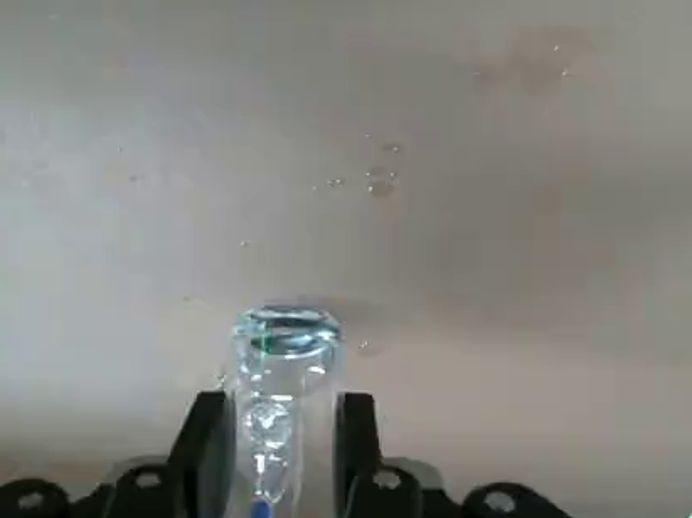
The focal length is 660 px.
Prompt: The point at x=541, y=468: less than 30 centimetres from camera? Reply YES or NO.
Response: NO

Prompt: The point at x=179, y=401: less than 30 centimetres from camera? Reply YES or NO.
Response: NO

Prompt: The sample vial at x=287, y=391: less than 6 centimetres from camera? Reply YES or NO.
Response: NO

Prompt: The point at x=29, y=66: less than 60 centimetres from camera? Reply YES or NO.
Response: YES

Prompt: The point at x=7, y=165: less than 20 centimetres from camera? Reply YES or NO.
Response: NO

